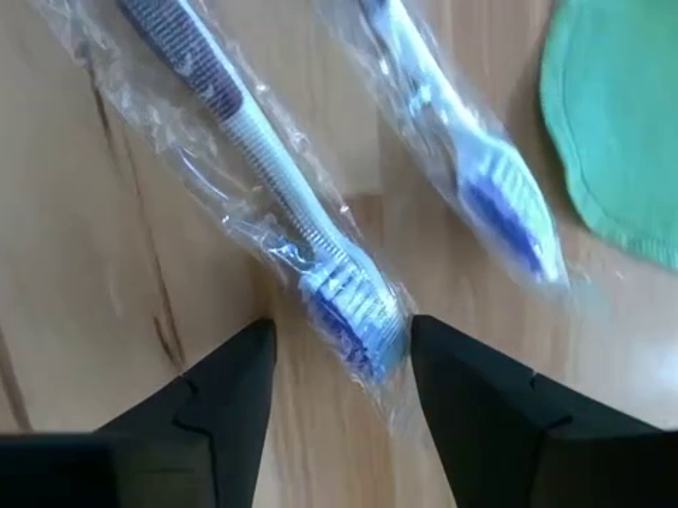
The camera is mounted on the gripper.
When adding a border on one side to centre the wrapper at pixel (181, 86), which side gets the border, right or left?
left

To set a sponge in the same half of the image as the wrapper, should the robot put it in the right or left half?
left

